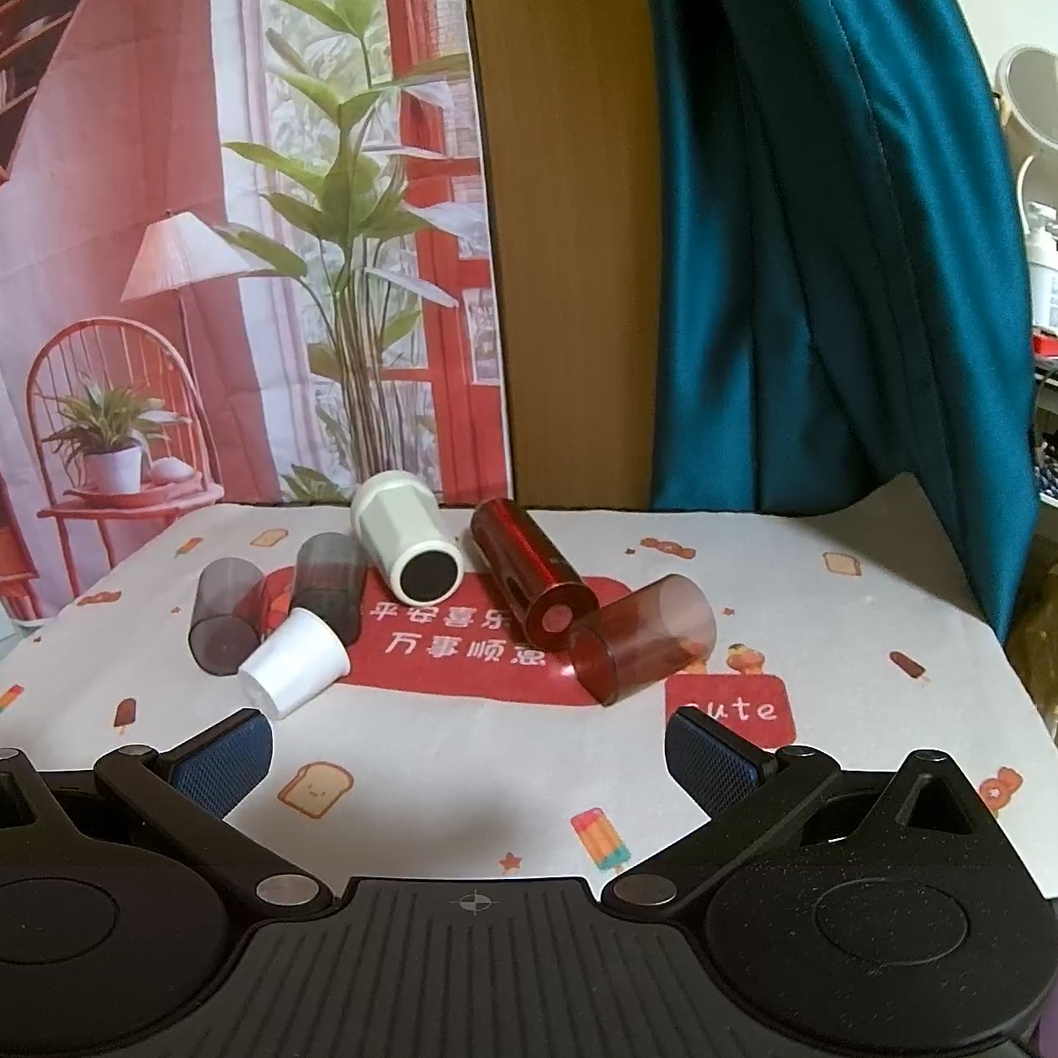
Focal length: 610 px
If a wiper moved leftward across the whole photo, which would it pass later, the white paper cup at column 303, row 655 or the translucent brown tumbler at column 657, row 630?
The white paper cup.
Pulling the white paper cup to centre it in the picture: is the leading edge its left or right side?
Right.
